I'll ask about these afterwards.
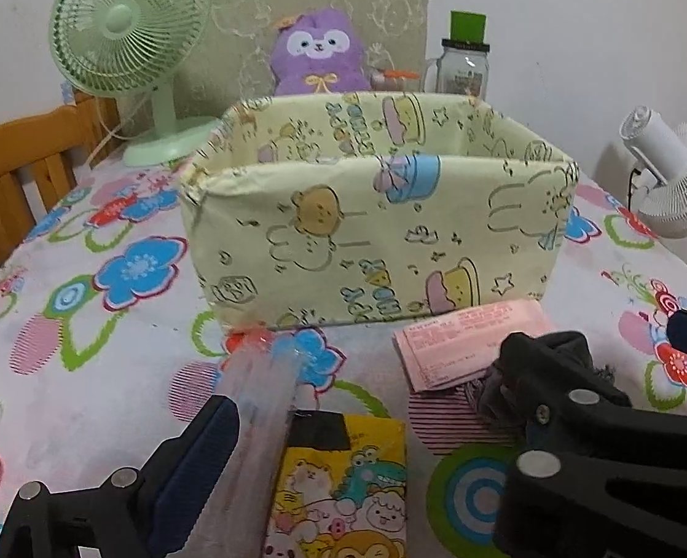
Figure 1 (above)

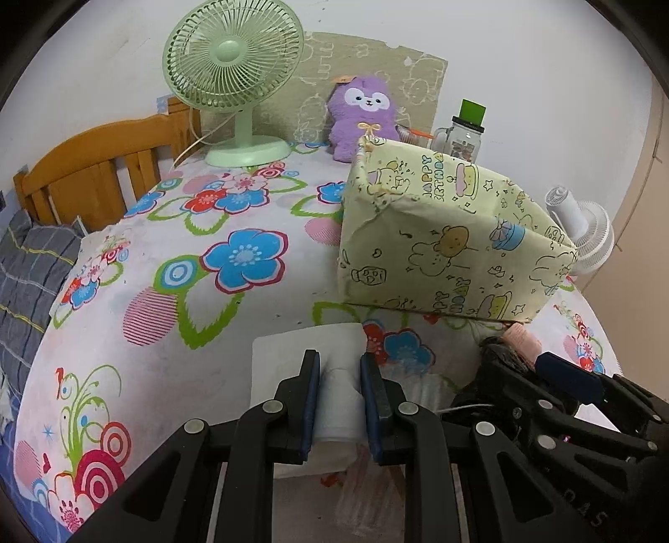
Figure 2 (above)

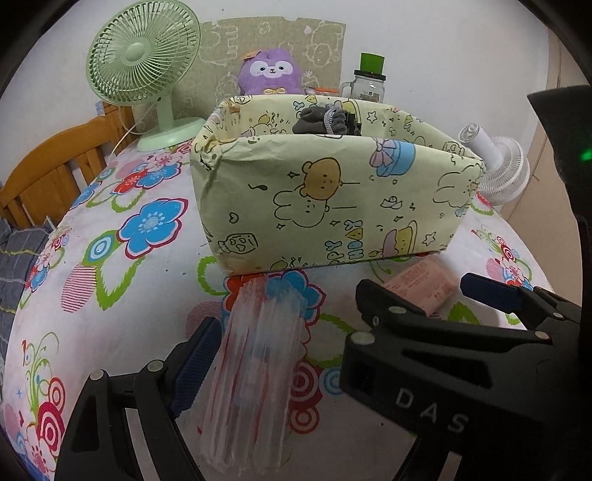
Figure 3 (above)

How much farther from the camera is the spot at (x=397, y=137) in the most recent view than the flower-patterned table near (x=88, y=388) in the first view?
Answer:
3.0 cm
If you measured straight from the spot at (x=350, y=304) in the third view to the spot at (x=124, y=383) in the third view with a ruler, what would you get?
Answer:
13.9 cm
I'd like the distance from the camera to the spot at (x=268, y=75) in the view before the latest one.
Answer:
26.8 cm
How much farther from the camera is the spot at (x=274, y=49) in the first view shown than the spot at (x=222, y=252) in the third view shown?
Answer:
35.6 cm
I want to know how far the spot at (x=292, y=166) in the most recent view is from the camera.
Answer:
9.6 cm
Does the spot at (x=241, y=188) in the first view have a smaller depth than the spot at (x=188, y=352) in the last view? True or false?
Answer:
false
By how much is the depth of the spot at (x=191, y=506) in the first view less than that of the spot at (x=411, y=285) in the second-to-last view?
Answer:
10.0 cm
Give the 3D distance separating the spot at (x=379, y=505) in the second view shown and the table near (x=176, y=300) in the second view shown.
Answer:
20.3 cm
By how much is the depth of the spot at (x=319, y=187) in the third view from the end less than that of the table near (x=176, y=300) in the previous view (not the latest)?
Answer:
3.1 cm
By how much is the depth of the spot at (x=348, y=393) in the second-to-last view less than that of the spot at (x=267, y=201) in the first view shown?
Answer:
5.4 cm
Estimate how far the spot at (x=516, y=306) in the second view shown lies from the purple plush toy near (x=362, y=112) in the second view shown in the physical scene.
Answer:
42.2 cm
